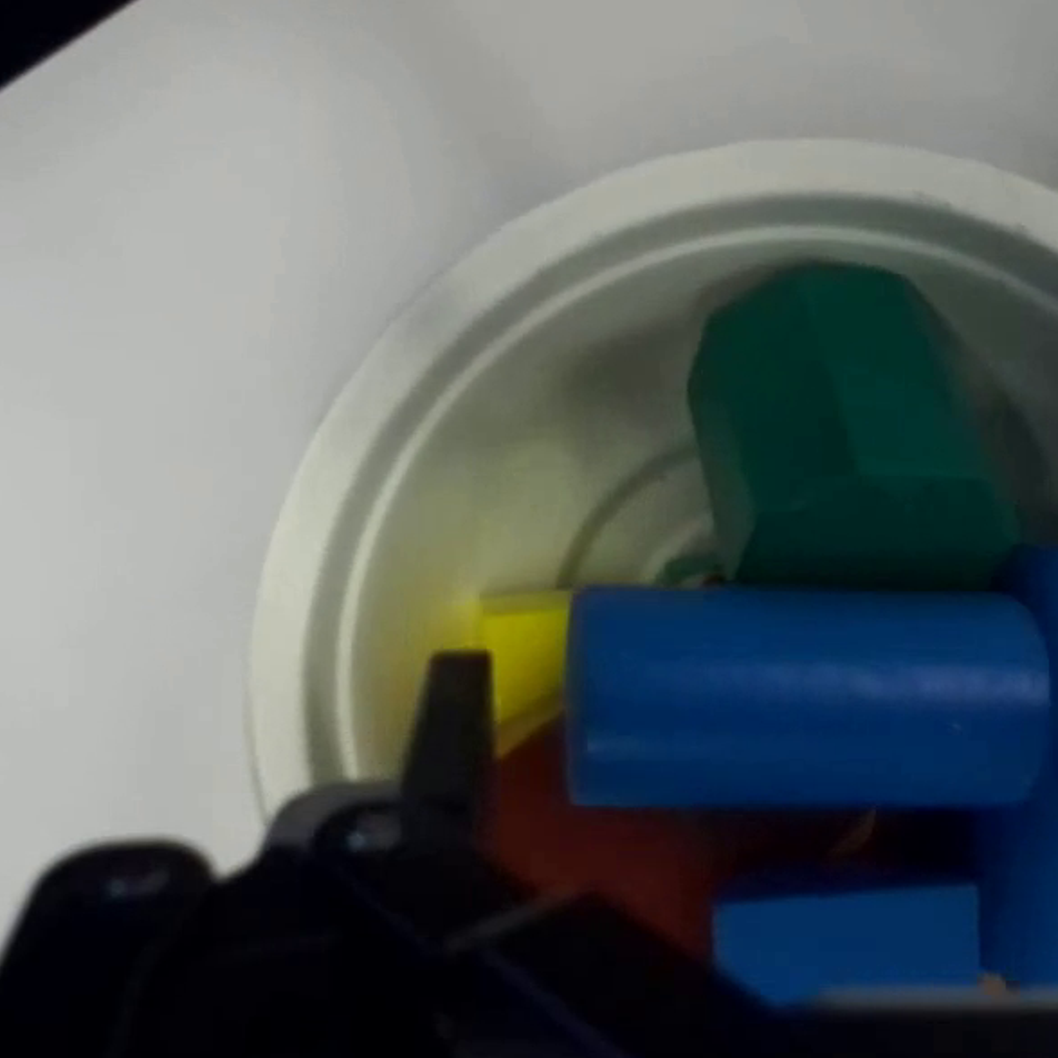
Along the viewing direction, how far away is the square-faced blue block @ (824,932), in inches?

7.7 in

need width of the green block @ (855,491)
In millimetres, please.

41 mm

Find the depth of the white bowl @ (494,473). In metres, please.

0.205 m

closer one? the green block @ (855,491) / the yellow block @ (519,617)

The green block

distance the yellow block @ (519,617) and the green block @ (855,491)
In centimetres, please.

6.2 cm

